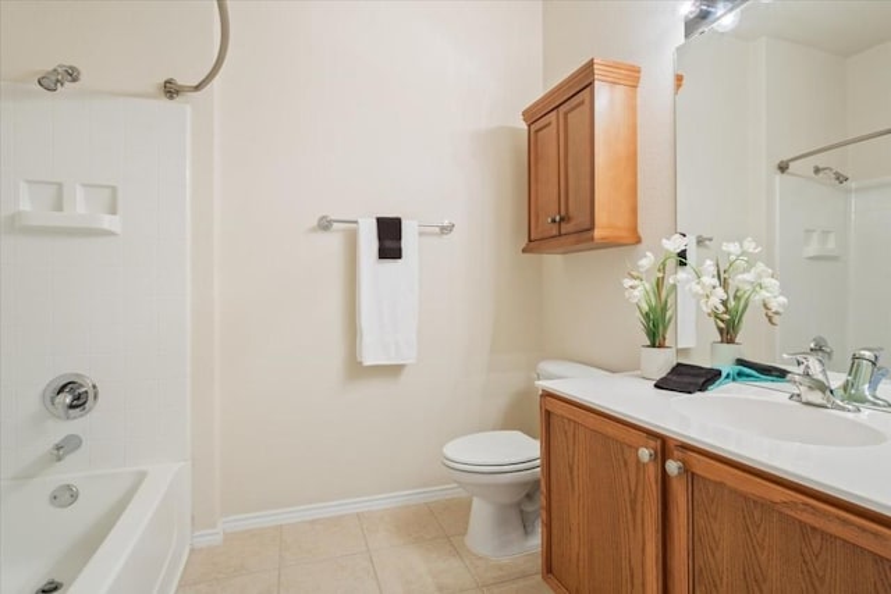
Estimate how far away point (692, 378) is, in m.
1.356
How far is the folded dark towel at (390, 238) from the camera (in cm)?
209.6
